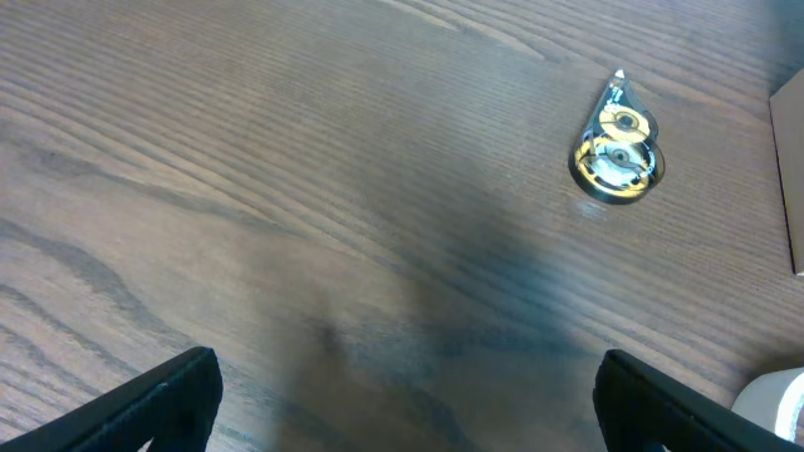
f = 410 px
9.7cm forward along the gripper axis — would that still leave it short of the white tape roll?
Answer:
no
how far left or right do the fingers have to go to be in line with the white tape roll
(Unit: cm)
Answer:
right 14.1cm
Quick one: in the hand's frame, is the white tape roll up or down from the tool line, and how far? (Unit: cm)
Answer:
down 5.7cm
